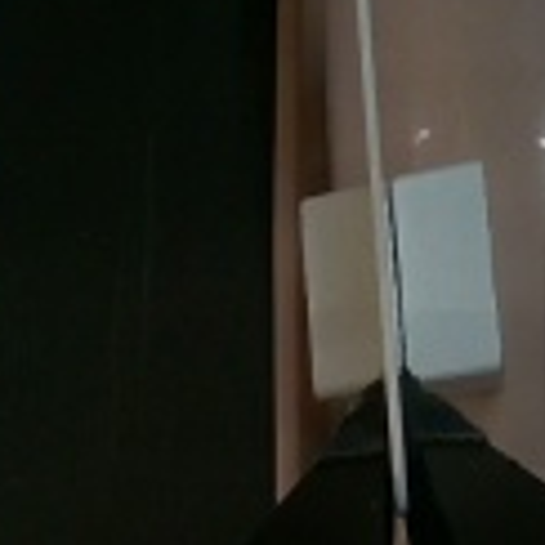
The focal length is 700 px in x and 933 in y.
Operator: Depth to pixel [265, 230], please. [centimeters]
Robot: around 20.9 cm
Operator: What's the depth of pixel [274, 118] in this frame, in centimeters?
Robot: around 21.3 cm
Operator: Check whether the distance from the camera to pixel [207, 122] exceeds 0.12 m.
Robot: yes
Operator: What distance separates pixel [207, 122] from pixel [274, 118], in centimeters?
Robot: around 2.1 cm
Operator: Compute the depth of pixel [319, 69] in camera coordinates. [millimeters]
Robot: around 211 mm
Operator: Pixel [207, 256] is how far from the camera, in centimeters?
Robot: around 21.2 cm
